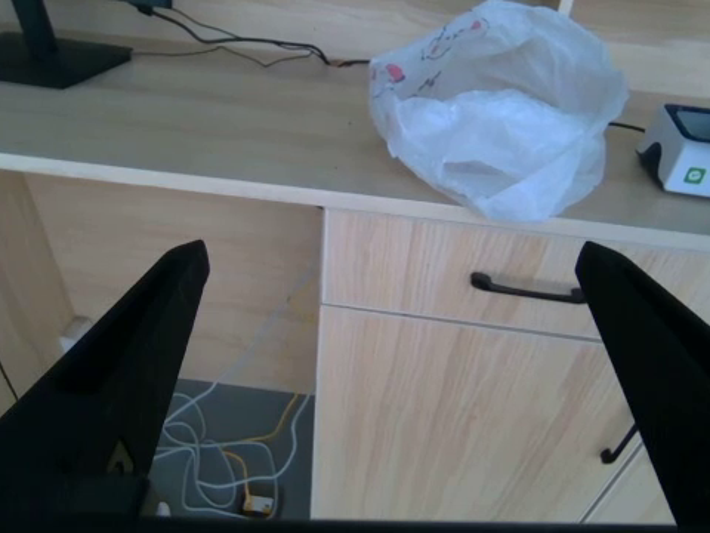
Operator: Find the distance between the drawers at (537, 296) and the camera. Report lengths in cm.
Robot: 50.9 centimetres
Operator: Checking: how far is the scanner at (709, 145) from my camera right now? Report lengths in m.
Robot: 0.509 metres
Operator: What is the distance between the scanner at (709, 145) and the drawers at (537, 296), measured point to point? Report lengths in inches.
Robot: 9.5 inches
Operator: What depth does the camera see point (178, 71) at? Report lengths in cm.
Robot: 75.5 centimetres
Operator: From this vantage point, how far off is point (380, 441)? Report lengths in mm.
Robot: 715 millimetres
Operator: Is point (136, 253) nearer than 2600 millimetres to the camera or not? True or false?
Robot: true
